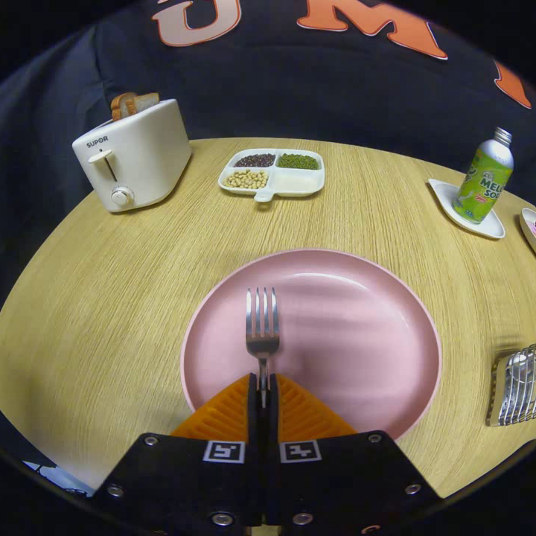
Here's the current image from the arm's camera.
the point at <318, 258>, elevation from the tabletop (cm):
2.3
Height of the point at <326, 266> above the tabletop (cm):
1.6
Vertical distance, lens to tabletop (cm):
19.6
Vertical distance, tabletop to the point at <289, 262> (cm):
2.2
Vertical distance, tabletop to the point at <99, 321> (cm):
0.0
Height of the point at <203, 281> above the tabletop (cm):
0.0
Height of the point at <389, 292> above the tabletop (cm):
1.6
